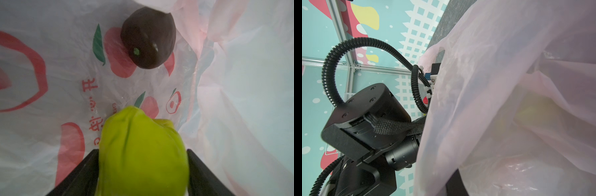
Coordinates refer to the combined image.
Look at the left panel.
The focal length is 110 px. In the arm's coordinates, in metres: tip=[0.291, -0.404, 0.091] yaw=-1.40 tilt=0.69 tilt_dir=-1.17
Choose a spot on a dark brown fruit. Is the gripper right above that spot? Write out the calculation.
Dark brown fruit: pixel (148, 38)
Where the gripper would land: (103, 117)
Gap right in the picture: about 0.041 m
Gap up in the picture: about 0.090 m
Picture right, in the arm's axes = (cos(yaw), sin(yaw)) = (cos(-1.40), sin(-1.40)) = (0.170, -0.985)
Picture up, in the arm's axes = (-sin(yaw), cos(yaw)) = (0.985, 0.170)
Move = gap right * picture right + gap up * picture up = 0.041 * (0.170, -0.985) + 0.090 * (0.985, 0.170) = (0.096, -0.025) m
New position = tip + move = (0.291, -0.404) + (0.096, -0.025) = (0.387, -0.429) m
Length of the move = sqrt(0.096^2 + (-0.025)^2) = 0.099 m
Lined up (within 0.02 m)? 0.099 >= 0.02, so no
